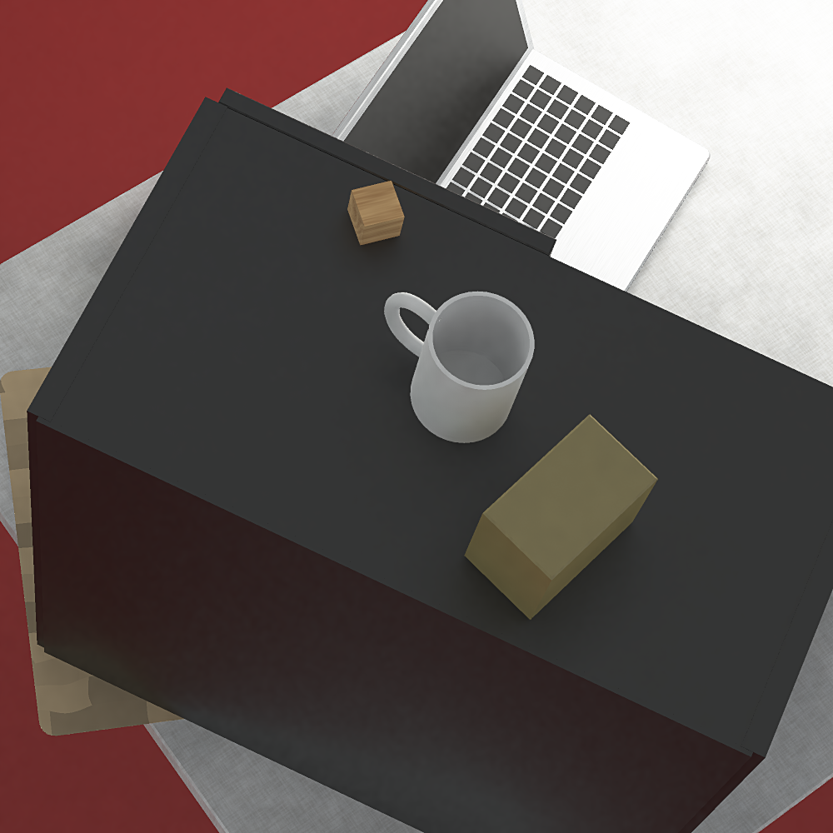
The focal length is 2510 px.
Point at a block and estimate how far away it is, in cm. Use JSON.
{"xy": [376, 212], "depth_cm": 171.6}
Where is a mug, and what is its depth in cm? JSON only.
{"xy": [471, 354], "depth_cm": 171.2}
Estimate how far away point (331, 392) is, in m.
1.692
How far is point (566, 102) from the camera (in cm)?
238.8
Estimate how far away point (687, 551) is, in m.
1.681
